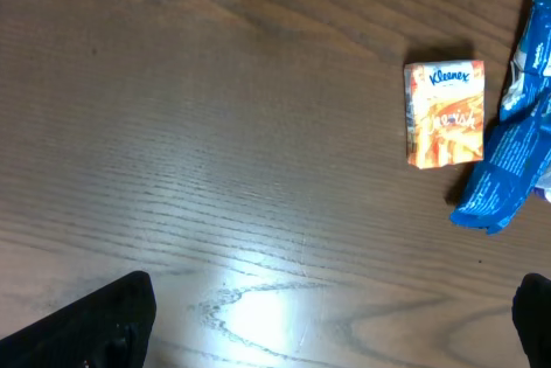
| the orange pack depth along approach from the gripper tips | 18.5 centimetres |
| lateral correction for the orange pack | right |
